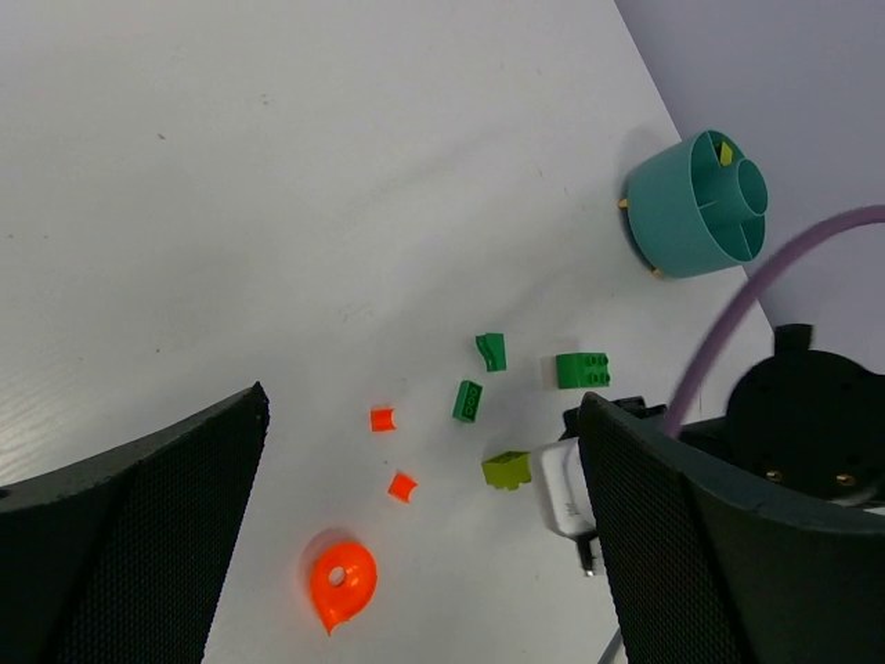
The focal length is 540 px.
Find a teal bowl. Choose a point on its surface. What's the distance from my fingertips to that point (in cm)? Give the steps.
Where the fingertips would meet: at (419, 399), depth ≈ 14.9 cm
Teal bowl: at (699, 205), depth ≈ 56.7 cm
Ahead = object depth − fingertip depth = 56.7 − 14.9 = 41.8 cm
Right of the fingertips ≈ 27.8 cm
Down from the fingertips ≈ -15.5 cm
Total distance = √(ahead² + right² + down²) = √(41.8² + 27.8² + (-15.5)²) = 52.5 cm
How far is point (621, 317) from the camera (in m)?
0.585
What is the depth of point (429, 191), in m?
0.466
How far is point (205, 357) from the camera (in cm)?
34.4
